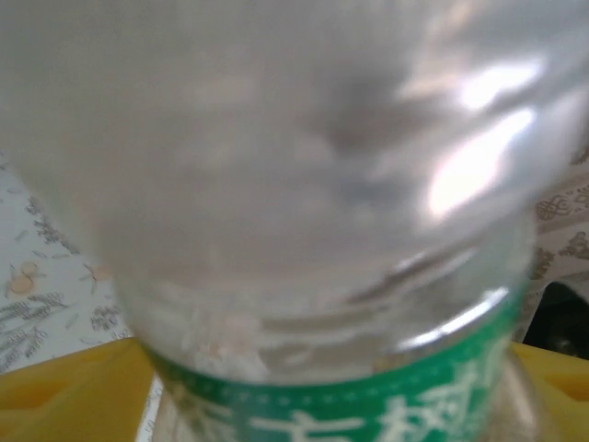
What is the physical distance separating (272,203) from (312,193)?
19 mm

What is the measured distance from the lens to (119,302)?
0.267 m

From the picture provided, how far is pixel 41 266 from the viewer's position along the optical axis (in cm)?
24.0

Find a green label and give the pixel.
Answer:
[368, 388]

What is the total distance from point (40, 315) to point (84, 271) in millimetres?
39

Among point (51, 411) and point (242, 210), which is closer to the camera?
point (51, 411)

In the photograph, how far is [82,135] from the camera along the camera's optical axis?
160mm

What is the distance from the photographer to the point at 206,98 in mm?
148

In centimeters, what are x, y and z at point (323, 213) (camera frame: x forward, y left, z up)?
(16.5, -1.2, 0.4)

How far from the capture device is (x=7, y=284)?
22.5 cm

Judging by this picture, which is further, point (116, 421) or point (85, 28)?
point (85, 28)

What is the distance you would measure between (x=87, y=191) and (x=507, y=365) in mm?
182

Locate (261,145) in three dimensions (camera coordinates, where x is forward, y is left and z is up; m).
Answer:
(0.157, 0.016, 0.033)

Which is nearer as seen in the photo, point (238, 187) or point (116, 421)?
point (116, 421)

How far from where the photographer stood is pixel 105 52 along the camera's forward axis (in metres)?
0.142

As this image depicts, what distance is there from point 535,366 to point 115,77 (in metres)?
0.168

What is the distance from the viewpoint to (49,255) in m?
0.246

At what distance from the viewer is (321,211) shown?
0.165 meters
